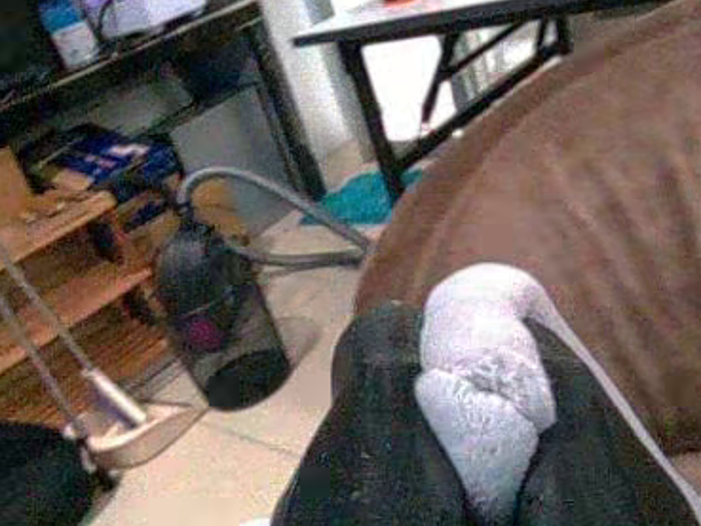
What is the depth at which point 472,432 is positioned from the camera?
6.4 cm

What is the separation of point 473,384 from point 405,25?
935mm

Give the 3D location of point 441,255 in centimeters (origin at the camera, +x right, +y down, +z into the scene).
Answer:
(6.8, -0.5, 56.8)

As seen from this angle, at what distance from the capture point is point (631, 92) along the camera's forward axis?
0.576m

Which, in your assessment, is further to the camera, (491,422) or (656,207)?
(656,207)

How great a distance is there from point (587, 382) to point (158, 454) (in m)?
1.533

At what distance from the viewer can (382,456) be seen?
62 millimetres

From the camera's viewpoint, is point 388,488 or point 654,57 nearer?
point 388,488

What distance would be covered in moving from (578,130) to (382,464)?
0.557 meters

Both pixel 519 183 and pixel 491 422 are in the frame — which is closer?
pixel 491 422

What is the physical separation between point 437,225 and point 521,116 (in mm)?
114

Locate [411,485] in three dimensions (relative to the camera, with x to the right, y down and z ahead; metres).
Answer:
(0.005, 0.018, 0.060)

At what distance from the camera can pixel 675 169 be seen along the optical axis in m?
0.558

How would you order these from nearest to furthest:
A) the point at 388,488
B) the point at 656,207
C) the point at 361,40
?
the point at 388,488
the point at 656,207
the point at 361,40

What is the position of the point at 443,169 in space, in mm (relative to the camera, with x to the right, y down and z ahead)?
(76, -74, 616)

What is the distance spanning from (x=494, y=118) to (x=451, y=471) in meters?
0.588

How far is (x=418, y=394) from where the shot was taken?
0.221 ft

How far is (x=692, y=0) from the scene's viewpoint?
598 mm

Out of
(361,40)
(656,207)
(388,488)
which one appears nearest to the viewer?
(388,488)

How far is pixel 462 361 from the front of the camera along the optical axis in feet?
0.224

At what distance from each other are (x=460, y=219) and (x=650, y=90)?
17.5 centimetres

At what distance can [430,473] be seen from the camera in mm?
61

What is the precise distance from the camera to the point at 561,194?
57.0 centimetres
